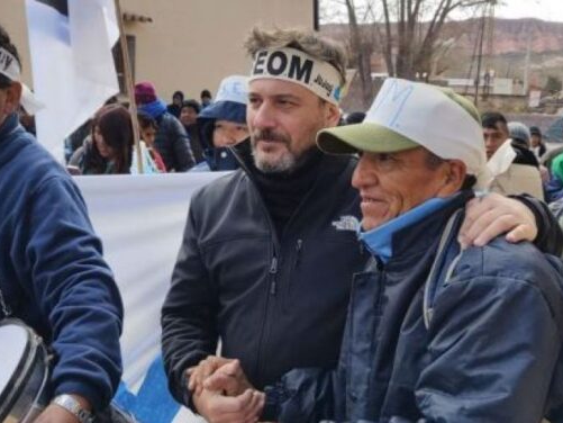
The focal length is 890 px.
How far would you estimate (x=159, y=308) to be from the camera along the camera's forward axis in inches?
155

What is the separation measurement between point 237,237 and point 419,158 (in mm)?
752

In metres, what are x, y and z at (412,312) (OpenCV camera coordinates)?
(0.28, 0.21, 1.89)

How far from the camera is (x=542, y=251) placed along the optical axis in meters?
2.07

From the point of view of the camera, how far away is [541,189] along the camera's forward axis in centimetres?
528

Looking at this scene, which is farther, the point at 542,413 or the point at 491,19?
the point at 491,19

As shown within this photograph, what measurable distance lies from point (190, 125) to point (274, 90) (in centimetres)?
789

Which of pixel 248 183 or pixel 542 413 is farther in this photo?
pixel 248 183

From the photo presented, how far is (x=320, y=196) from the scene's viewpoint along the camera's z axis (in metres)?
2.62

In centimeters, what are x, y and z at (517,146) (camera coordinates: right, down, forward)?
(164, -45, 623)

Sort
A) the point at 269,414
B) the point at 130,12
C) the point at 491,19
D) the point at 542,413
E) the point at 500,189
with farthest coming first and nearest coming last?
1. the point at 491,19
2. the point at 130,12
3. the point at 500,189
4. the point at 269,414
5. the point at 542,413

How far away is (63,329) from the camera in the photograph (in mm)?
2134

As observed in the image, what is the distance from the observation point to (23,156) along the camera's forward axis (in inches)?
95.0

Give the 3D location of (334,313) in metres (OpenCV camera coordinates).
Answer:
(0.15, 0.29, 2.49)

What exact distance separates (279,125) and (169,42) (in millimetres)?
20247

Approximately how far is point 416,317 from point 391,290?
0.40 ft

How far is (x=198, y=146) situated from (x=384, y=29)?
32.4 metres

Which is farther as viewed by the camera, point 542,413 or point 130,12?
point 130,12

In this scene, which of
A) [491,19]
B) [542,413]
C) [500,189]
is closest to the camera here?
[542,413]

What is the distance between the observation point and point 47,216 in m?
2.28

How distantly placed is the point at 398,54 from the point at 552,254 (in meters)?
39.9

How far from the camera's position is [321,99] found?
2829 mm

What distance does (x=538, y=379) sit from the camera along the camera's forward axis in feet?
5.54
